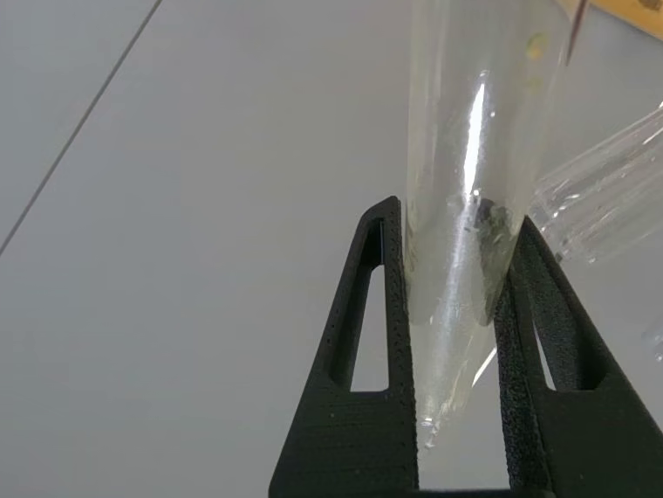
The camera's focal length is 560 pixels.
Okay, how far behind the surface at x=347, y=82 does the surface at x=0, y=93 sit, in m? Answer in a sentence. Seen from the camera, the surface at x=0, y=93 lies further off than the surface at x=347, y=82 by about 0.123 m.
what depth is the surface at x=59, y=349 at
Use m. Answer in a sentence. Measured from the camera, the surface at x=59, y=349 is 0.526 m away.
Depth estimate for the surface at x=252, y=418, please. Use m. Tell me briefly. The depth of the surface at x=252, y=418 is 0.458 m.
